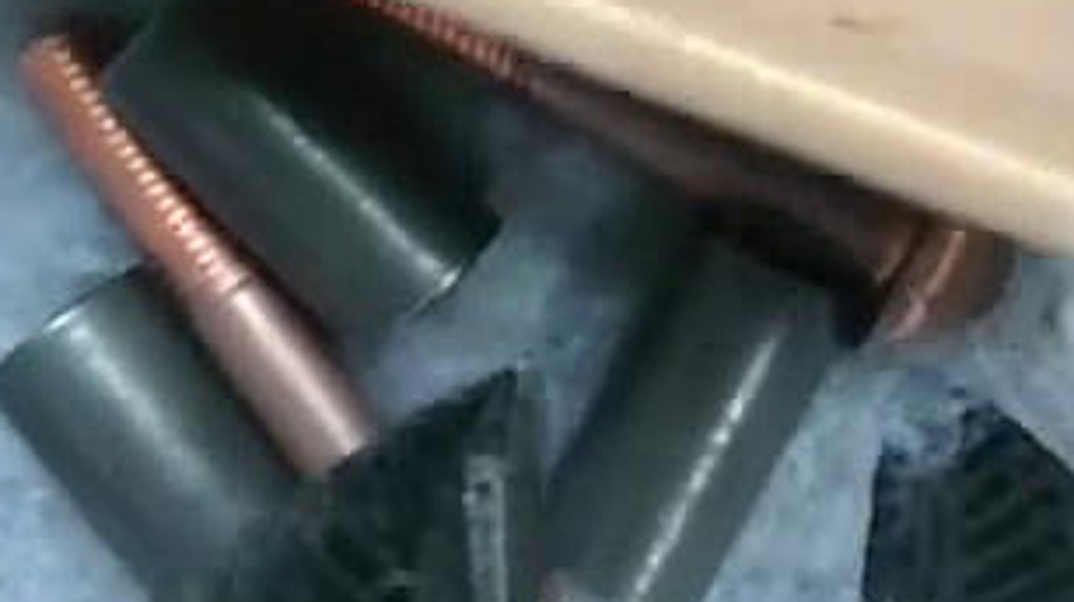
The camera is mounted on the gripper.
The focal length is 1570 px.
is the loose sleeve at (736, 330) thinner than 3 cm across
Write 1 for yes and 0 for no. -> 1
Please, the length of the loose sleeve at (736, 330)? -> roughly 3.4 cm
How far from the camera would you say the loose sleeve at (736, 330) is? -> roughly 14.1 cm
